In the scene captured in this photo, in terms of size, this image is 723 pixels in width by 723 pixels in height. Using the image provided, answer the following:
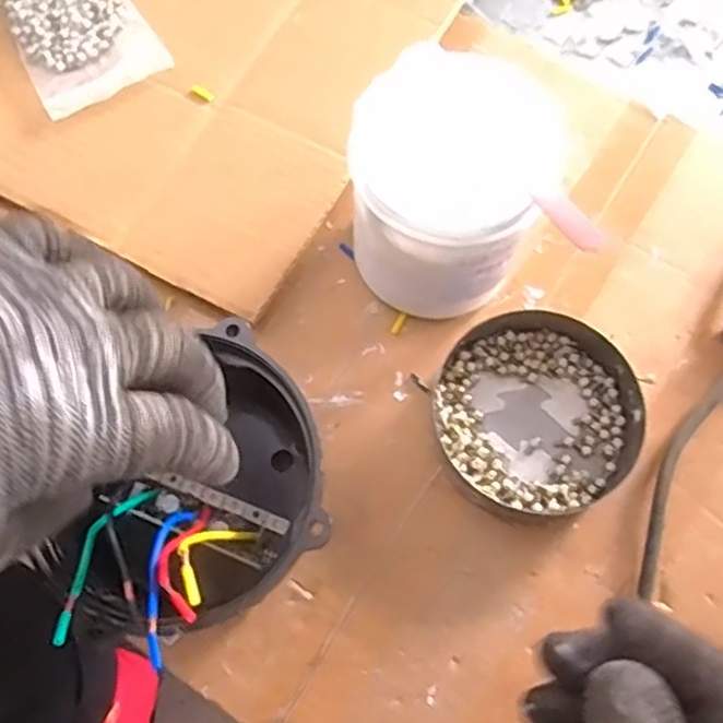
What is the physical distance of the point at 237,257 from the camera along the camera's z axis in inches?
16.49

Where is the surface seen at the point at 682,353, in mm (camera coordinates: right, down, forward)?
(181, -5, 414)

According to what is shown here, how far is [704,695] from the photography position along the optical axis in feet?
0.73

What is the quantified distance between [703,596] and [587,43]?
0.36 metres

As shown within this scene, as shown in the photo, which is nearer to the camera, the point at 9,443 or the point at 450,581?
the point at 9,443

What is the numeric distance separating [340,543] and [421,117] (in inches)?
8.33

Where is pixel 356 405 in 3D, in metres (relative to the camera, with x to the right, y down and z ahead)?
(-0.003, 0.024, 0.404)

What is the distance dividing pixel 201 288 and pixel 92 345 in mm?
192

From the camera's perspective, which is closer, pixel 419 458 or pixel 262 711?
pixel 262 711

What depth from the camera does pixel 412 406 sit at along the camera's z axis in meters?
0.40

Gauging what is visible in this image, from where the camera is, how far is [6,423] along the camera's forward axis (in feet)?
0.65

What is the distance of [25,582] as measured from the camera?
57.6 centimetres

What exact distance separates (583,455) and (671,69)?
0.28 meters

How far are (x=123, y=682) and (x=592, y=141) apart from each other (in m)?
0.68

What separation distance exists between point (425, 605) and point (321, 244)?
215 mm

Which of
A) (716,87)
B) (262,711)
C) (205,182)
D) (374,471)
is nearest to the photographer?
(262,711)

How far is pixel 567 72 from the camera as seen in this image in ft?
1.59

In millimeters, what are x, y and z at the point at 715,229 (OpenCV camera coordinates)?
(211, -78, 438)

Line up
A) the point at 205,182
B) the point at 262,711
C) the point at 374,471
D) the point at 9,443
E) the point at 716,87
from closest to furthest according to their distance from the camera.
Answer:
the point at 9,443
the point at 262,711
the point at 374,471
the point at 205,182
the point at 716,87

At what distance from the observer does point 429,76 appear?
0.34m

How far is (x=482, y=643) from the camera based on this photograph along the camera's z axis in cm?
35.6

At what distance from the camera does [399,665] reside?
1.160 feet

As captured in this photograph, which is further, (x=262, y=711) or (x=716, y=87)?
(x=716, y=87)
